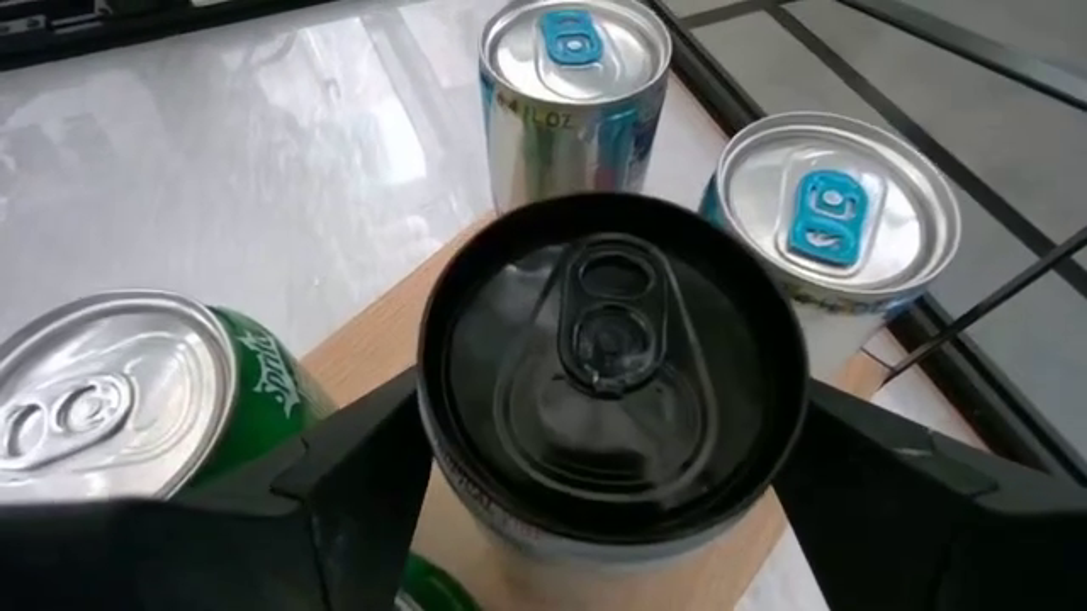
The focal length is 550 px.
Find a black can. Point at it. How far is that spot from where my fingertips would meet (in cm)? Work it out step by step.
Where the fingertips would meet: at (597, 399), depth ≈ 10.9 cm
Black can: at (613, 365), depth ≈ 8.8 cm
Ahead = object depth − fingertip depth = 8.8 − 10.9 = -2.1 cm
Right of the fingertips ≈ 0.1 cm
Down from the fingertips ≈ -0.9 cm
Straight-line distance = √(ahead² + right² + down²) = √((-2.1)² + 0.1² + (-0.9)²) = 2.3 cm
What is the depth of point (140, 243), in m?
0.334
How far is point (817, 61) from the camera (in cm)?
175.5
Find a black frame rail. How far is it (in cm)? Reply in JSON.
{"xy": [1002, 414], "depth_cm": 27.4}
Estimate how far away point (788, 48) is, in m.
1.797
